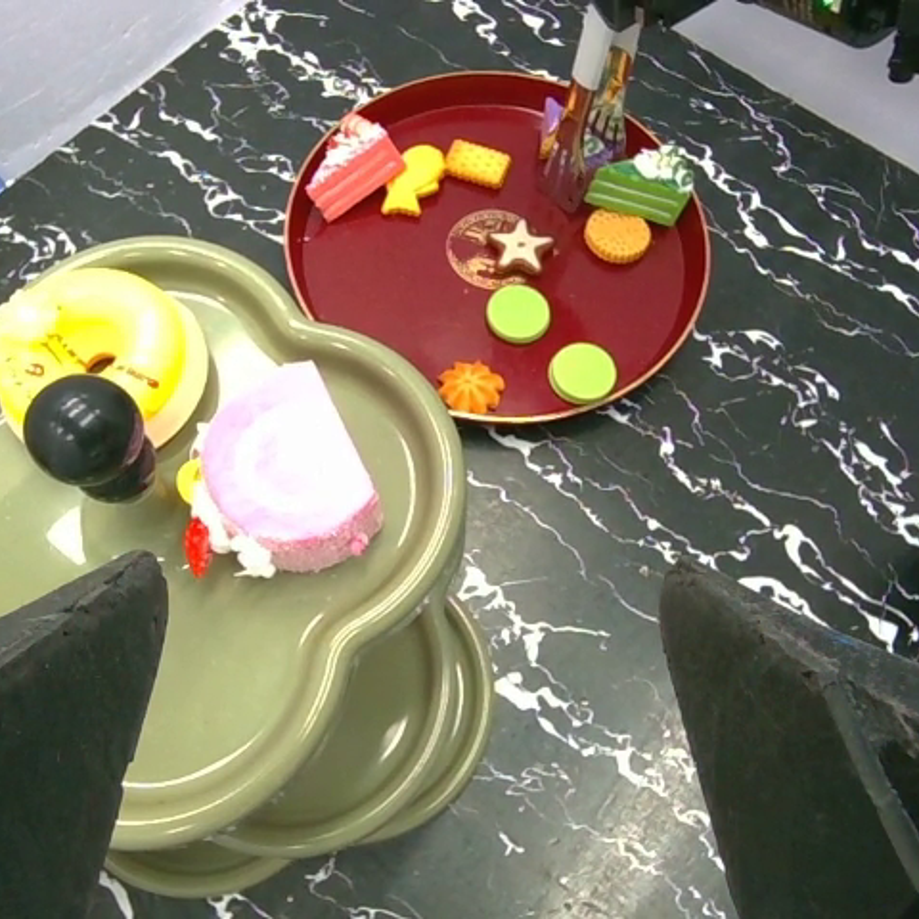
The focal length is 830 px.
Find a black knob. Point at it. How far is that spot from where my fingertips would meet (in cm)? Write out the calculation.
Where the fingertips would meet: at (410, 566), depth ≈ 14.9 cm
Black knob: at (85, 439), depth ≈ 20.6 cm
Ahead = object depth - fingertip depth = 20.6 - 14.9 = 5.7 cm
Right of the fingertips ≈ -8.2 cm
Down from the fingertips ≈ -2.5 cm
Distance = √(ahead² + right² + down²) = √(5.7² + (-8.2)² + (-2.5)²) = 10.3 cm
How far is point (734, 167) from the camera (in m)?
0.651
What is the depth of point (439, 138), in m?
0.648
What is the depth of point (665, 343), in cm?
57.7
